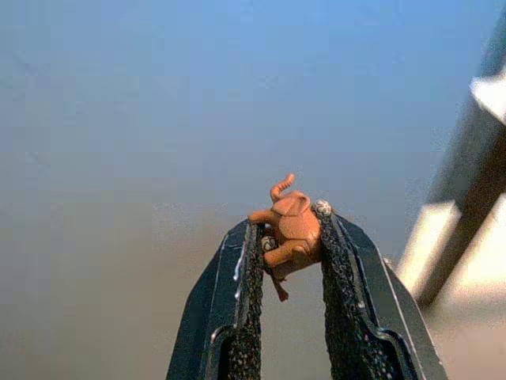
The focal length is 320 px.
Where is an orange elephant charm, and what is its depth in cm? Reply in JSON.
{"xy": [294, 225], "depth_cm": 10.0}
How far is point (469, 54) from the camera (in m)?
0.210
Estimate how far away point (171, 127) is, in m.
0.237
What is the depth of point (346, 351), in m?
0.073
